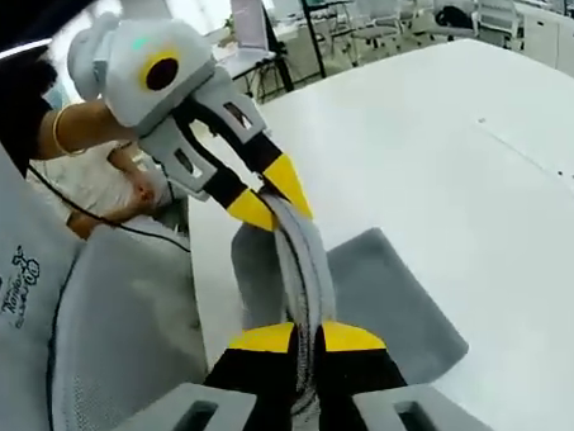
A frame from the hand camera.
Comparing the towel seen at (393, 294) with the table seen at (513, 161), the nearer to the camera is the towel.
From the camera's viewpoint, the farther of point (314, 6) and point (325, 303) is point (314, 6).
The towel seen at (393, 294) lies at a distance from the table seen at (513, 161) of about 32 centimetres.
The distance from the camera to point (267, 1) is 348 centimetres.
